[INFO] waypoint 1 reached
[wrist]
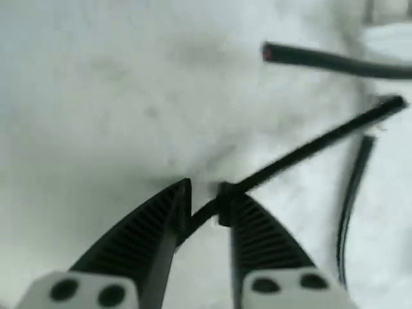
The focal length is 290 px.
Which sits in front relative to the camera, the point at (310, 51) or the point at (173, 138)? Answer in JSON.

{"estimate": "point at (310, 51)"}

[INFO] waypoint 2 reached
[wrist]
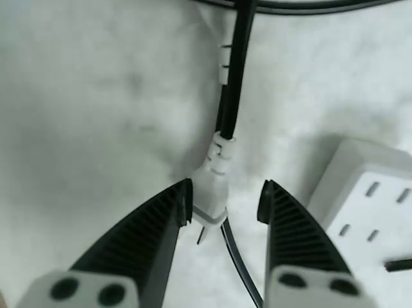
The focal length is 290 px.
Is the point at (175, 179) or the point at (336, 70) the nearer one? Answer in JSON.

{"estimate": "point at (336, 70)"}

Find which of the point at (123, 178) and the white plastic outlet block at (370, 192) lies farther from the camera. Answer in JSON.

{"estimate": "point at (123, 178)"}

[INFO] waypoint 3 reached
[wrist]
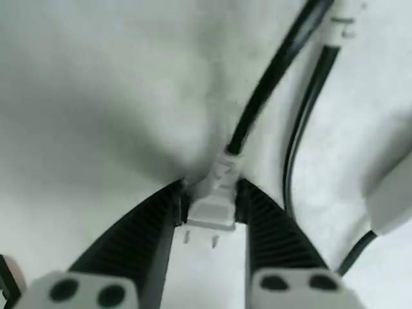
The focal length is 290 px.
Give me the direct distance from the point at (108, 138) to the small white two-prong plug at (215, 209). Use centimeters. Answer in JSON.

{"estimate_cm": 5.2}

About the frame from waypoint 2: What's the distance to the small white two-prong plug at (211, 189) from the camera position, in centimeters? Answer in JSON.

{"estimate_cm": 12.4}

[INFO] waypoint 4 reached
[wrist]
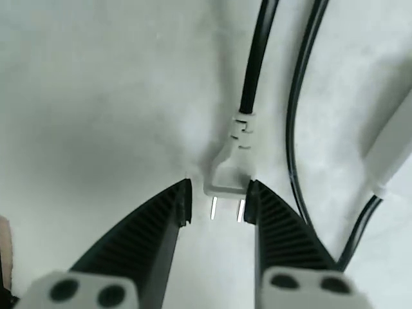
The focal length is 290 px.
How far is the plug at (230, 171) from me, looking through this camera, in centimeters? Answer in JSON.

{"estimate_cm": 13.0}

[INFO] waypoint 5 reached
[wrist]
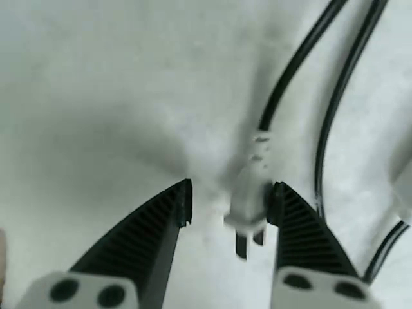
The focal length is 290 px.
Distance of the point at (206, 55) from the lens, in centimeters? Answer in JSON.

{"estimate_cm": 10.9}

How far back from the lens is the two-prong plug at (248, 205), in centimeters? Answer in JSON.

{"estimate_cm": 11.7}

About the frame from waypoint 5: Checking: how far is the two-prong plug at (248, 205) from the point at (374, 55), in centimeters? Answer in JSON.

{"estimate_cm": 7.2}

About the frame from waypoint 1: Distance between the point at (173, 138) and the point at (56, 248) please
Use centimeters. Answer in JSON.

{"estimate_cm": 8.8}

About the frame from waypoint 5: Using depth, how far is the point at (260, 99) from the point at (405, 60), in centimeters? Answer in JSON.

{"estimate_cm": 5.3}

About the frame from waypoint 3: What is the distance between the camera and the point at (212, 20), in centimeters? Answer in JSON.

{"estimate_cm": 8.4}

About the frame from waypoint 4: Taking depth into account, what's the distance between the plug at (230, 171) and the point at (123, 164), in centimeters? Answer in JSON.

{"estimate_cm": 5.2}

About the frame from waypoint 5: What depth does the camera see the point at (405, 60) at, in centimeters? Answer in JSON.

{"estimate_cm": 10.7}

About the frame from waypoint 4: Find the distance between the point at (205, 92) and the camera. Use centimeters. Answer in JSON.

{"estimate_cm": 12.5}

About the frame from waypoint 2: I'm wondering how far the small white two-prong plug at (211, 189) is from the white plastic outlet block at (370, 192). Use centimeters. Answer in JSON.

{"estimate_cm": 6.4}

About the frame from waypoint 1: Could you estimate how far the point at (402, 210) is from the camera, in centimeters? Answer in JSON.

{"estimate_cm": 13.8}

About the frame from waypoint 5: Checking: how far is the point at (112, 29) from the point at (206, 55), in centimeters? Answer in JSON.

{"estimate_cm": 3.5}

